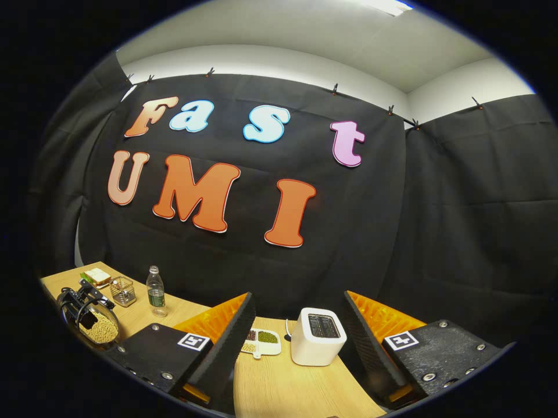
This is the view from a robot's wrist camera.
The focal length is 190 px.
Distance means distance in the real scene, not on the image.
The distance of the spot at pixel (352, 258) from the spot at pixel (358, 293) is about 8 inches.
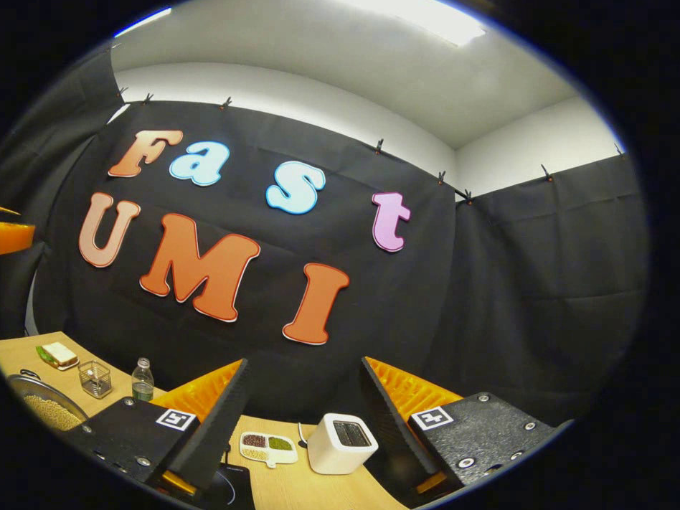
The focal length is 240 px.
The distance of the spot at pixel (192, 233) from the spot at pixel (406, 269) is about 30 inches.
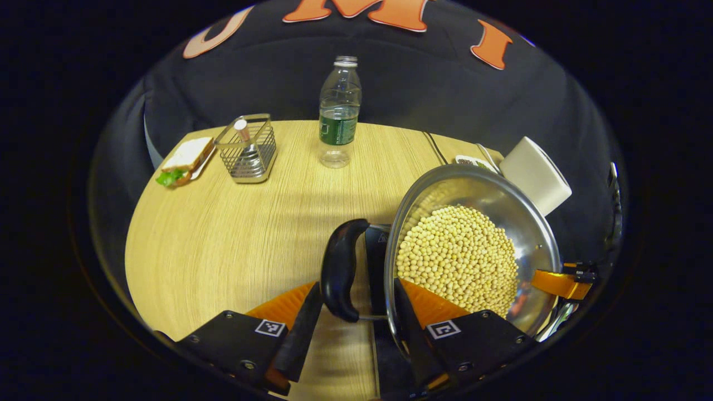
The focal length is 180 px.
The distance of the spot at pixel (299, 319) from the spot at pixel (493, 225) is about 11 inches.
